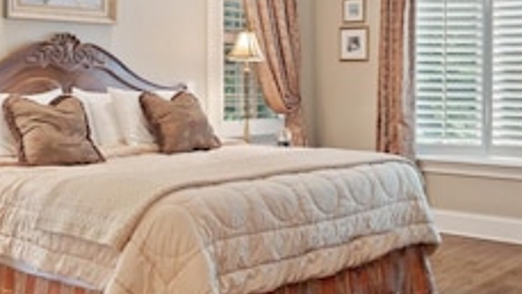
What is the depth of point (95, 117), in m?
4.367
